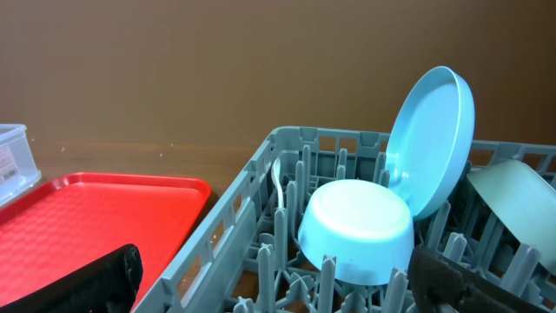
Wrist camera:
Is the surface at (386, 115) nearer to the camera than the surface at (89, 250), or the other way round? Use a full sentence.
Between the surface at (89, 250) and the surface at (386, 115), the one more in the foreground is the surface at (89, 250).

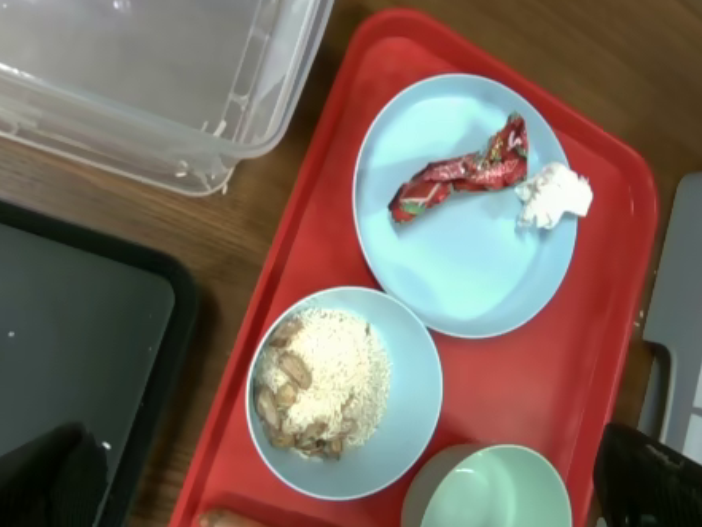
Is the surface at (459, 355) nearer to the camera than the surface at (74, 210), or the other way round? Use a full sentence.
Between the surface at (74, 210) and the surface at (459, 355), the one more in the foreground is the surface at (74, 210).

